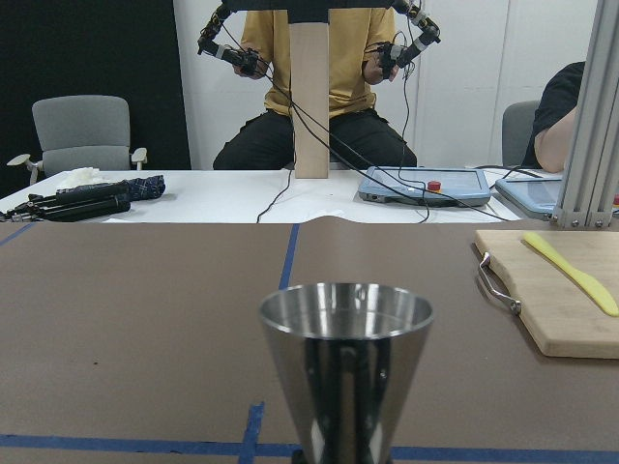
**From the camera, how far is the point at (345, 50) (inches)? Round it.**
~58 inches.

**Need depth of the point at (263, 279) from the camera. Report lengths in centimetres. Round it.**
~51 centimetres.

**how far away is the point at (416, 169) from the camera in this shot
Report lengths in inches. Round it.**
~47 inches.

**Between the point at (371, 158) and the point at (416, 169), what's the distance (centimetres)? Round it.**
~27 centimetres.

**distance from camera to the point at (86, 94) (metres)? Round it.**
~2.28 metres.

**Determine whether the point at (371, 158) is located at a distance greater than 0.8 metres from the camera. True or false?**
True.

